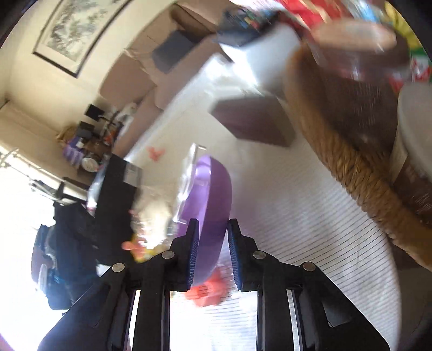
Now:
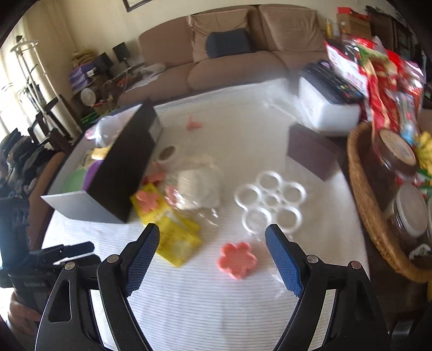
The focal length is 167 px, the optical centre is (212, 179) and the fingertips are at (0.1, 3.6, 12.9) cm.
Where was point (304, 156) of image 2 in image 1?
[247, 130]
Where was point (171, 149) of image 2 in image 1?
[141, 190]
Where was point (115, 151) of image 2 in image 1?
[102, 214]
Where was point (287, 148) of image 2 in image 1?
[229, 131]
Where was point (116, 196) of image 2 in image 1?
[116, 250]
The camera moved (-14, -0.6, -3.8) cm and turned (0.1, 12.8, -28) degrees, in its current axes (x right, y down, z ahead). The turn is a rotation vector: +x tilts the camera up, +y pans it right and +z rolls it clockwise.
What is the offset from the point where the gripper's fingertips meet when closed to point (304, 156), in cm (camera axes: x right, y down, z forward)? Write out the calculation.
Match in image 1: (247, 130)
Lens distortion: too large to triangulate
Depth: about 26.6 cm
Right of the camera: about 16.6 cm
Down from the camera: about -4.1 cm
Offset = (right, down, depth) - fingertips = (16.6, -4.1, 26.6) - (0.1, 3.6, 12.9) = (16.5, -7.7, 13.7) cm
If I closed now, would that point be between the fingertips? no
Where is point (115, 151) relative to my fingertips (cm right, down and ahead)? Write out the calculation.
Match in image 1: (102, 214)
Lens distortion: too large to triangulate
Depth: about 28.2 cm
Right of the camera: about -18.8 cm
Down from the camera: about -5.4 cm
Offset = (right, down, depth) - fingertips = (-18.8, -5.4, 28.2) - (0.1, 3.6, 12.9) = (-18.9, -9.0, 15.3) cm
If I closed now, would that point be between the fingertips? no
